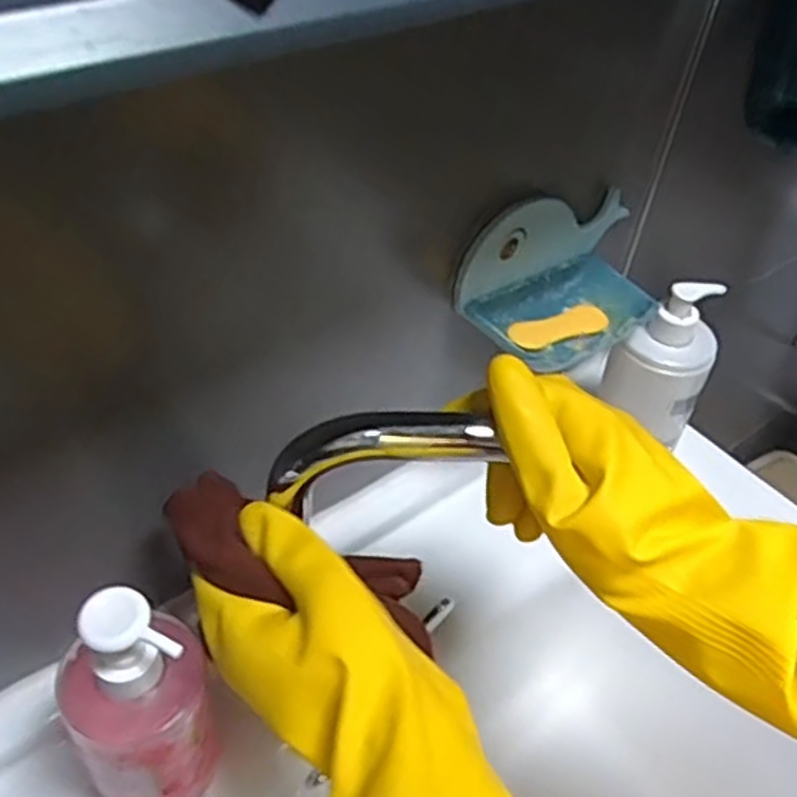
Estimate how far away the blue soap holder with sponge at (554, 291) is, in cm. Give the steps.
Opposite edges: (459, 267), (626, 215)
Actual span ~ 11.8 cm
Apparent span = sqrt((626 - 459)**2 + (267 - 215)**2) = 175 px
Focal length ~ 810 px
Distance from the camera = focal length * actual span / apparent span = 810 * 11.8 / 175 = 54.6 cm
